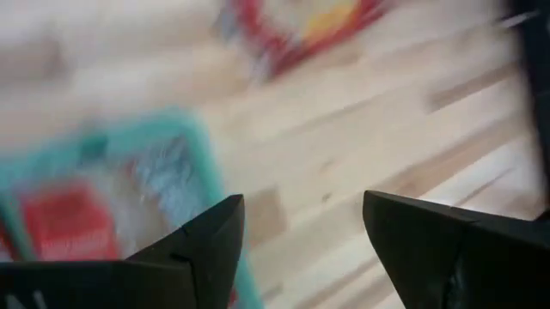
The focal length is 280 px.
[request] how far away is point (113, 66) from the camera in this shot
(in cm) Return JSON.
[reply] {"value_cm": 21.1}
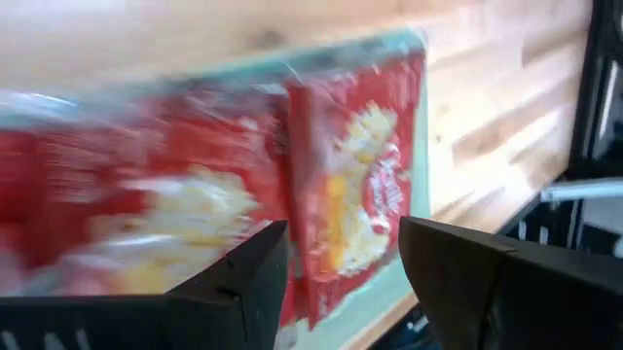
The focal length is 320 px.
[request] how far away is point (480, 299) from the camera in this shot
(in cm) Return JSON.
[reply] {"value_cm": 6.1}
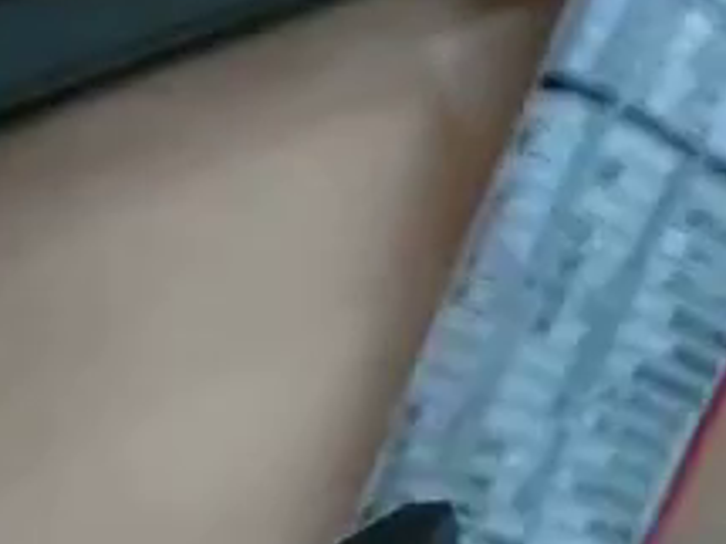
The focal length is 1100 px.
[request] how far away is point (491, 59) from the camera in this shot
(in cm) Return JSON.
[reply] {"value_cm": 16.5}
